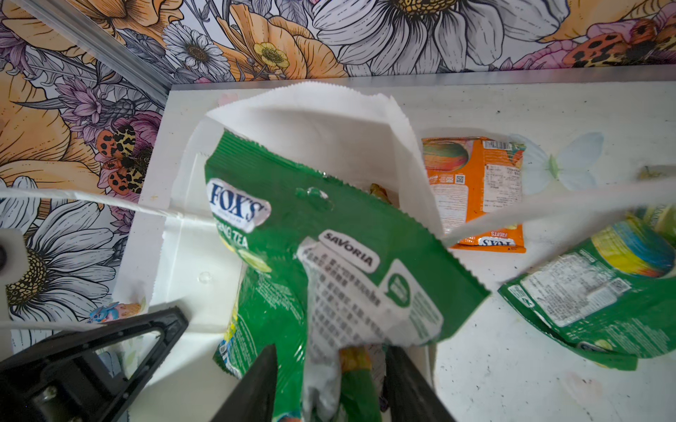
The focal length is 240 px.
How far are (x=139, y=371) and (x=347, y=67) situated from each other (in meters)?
0.47

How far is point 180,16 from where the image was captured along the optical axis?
15.84 inches

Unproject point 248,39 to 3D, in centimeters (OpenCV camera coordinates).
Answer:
(-14.7, -30.5, 42.0)

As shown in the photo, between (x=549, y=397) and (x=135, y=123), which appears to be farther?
(x=135, y=123)

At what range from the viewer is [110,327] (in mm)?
148

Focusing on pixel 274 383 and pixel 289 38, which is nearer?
pixel 274 383

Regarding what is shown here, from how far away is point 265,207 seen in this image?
0.10 meters

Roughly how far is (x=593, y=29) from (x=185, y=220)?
0.49 meters

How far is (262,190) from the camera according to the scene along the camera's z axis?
10.0 cm

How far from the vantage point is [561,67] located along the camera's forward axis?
345 mm

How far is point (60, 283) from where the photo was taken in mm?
492

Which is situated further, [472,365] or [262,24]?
[262,24]

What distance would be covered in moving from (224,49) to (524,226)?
0.57 m

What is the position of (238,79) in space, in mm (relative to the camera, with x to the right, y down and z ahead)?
(-210, -305, 535)

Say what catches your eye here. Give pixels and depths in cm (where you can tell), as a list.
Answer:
- orange packet [475,182]: 30.6 cm
- green packet [328,225]

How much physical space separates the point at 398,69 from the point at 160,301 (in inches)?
17.86

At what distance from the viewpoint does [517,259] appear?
0.31 metres

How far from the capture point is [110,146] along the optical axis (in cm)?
53.9
